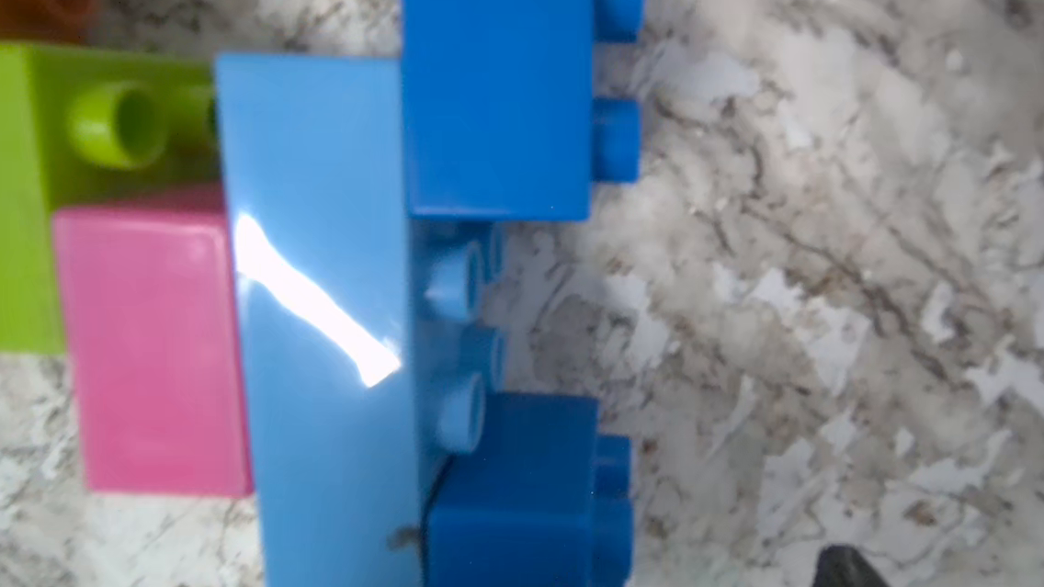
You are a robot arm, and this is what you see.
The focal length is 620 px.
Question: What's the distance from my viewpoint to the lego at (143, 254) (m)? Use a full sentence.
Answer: Seen from the camera, the lego at (143, 254) lies at a depth of 0.066 m.

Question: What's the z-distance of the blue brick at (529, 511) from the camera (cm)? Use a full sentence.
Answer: The range from the camera to the blue brick at (529, 511) is 7.4 cm.

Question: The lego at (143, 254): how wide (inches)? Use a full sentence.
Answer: The breadth of the lego at (143, 254) is about 0.8 in.

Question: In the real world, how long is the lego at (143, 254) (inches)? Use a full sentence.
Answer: The estimated length of the lego at (143, 254) is 1.3 in.

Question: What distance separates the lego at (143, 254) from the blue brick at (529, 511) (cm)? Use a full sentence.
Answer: distance from the lego at (143, 254) to the blue brick at (529, 511) is roughly 5.0 cm

